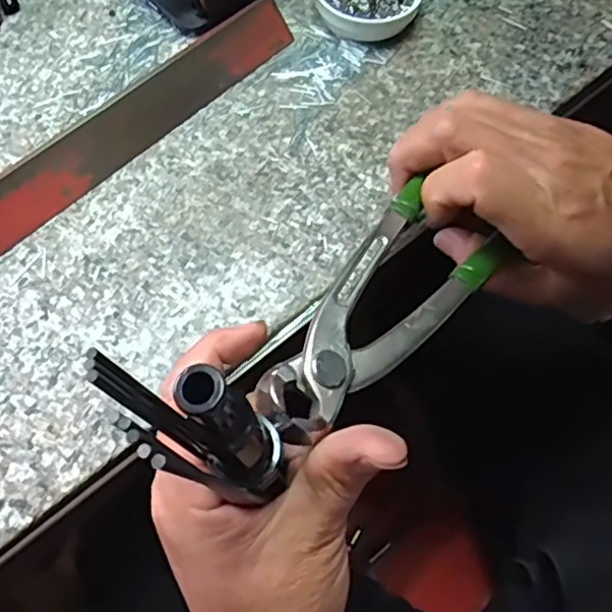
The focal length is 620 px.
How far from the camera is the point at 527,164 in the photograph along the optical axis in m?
0.26

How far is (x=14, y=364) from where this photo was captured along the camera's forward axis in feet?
1.05

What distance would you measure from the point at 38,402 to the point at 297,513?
16.2cm

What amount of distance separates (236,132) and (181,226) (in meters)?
0.08

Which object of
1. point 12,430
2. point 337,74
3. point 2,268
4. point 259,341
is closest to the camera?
point 259,341

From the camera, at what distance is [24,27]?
42.0 centimetres

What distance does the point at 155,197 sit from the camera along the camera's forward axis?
1.196 feet

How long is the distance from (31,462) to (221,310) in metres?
0.12

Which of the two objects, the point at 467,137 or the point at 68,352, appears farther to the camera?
the point at 68,352

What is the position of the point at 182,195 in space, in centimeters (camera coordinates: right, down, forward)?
(-7.5, -6.7, 36.6)

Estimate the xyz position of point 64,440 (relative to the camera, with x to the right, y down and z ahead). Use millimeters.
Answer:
(-119, 65, 306)

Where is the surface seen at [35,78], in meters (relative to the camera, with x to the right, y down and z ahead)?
(-0.188, -0.157, 0.400)

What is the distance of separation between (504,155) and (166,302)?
186mm

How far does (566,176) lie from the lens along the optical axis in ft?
0.85

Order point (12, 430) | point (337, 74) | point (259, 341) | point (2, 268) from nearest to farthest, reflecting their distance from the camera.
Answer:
point (259, 341)
point (12, 430)
point (2, 268)
point (337, 74)

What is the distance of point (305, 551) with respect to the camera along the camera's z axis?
219mm

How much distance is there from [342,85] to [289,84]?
3.5 centimetres

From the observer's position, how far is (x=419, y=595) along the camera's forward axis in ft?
1.88

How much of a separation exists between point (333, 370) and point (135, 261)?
0.17m

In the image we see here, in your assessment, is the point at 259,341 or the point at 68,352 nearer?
the point at 259,341

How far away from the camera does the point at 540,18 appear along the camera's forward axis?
0.44 metres

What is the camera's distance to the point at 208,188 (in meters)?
0.37
